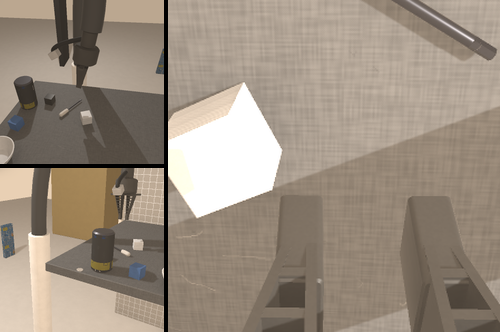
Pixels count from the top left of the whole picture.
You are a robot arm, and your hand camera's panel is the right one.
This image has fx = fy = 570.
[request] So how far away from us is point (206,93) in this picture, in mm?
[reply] Looks like 232 millimeters.
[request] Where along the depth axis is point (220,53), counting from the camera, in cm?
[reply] Roughly 22.3 centimeters.
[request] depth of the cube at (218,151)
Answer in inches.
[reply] The cube at (218,151) sits about 8.1 inches away.
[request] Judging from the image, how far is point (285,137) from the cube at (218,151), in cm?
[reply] About 4.1 centimeters apart.
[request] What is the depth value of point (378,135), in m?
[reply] 0.238 meters from the camera.
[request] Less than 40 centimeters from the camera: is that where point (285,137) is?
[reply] yes
